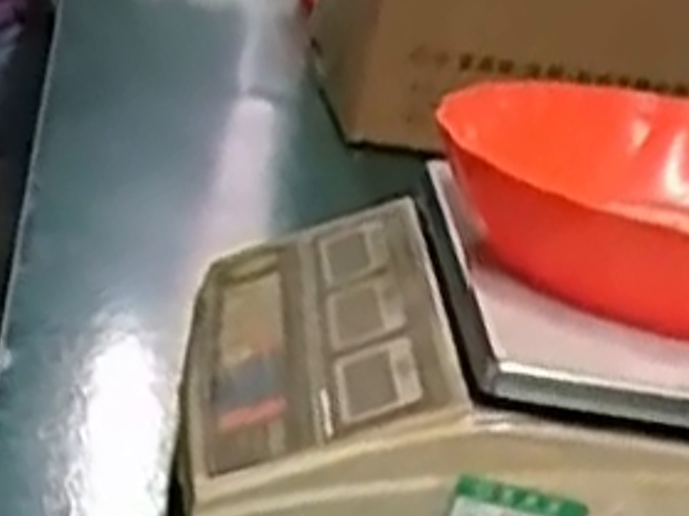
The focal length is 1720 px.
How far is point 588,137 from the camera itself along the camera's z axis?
2.435 ft

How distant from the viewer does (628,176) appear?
752mm

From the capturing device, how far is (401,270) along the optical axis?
29.82 inches

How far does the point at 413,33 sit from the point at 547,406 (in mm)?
690

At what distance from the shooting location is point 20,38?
223.3cm

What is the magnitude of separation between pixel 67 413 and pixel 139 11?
38.57 inches

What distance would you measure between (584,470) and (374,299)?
15.6 cm

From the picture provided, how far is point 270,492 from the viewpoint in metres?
0.62

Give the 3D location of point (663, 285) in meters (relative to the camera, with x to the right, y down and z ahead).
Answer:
(0.118, 0.011, 0.655)

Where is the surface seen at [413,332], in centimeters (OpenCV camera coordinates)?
(2.7, 3.0, 68.7)

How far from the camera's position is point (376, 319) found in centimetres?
71.6

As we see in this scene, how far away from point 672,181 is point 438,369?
0.644 ft

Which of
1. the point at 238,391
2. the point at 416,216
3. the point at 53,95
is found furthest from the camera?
the point at 53,95

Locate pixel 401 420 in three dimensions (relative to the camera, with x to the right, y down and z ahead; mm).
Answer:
(20, 58, 619)

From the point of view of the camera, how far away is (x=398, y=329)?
0.70m

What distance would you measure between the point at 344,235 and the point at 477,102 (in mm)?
117

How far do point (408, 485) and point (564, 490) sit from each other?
0.06 meters

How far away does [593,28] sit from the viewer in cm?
128.4

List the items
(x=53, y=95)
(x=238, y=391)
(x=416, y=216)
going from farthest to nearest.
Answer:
(x=53, y=95)
(x=416, y=216)
(x=238, y=391)

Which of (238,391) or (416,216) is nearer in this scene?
(238,391)

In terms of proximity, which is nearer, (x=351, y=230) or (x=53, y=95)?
(x=351, y=230)

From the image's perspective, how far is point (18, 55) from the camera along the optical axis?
7.365ft
